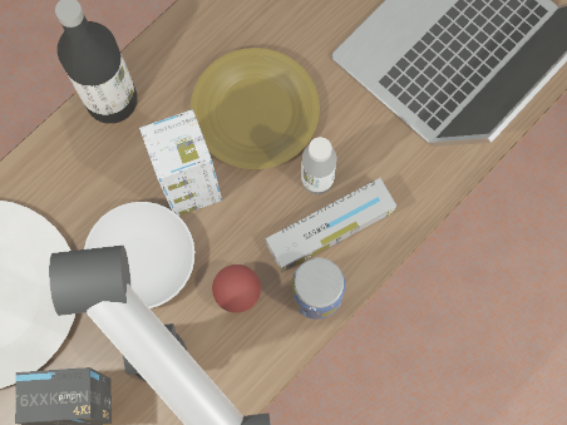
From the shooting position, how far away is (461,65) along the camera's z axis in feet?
4.969

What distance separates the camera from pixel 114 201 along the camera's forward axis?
1481mm

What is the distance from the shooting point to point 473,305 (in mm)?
2237

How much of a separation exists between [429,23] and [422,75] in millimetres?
86

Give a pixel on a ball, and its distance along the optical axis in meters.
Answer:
(236, 288), 1.381 meters

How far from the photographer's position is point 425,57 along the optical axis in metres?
1.518

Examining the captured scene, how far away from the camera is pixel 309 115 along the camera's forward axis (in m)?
1.495

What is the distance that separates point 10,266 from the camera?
145.5 cm

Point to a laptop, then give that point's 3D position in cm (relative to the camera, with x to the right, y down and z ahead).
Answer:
(467,43), at (27.5, -25.4, 152.4)

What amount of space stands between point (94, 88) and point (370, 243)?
0.437m

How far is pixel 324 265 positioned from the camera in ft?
4.442

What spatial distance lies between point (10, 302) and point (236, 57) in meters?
0.473

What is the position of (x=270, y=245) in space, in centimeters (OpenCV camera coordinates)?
(-1.8, 4.5, 142.4)

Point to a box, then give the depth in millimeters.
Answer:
[63, 398], 1263 millimeters

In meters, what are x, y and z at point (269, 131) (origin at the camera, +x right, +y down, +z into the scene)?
(-0.021, -0.119, 1.501)

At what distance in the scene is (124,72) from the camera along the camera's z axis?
1.404 meters
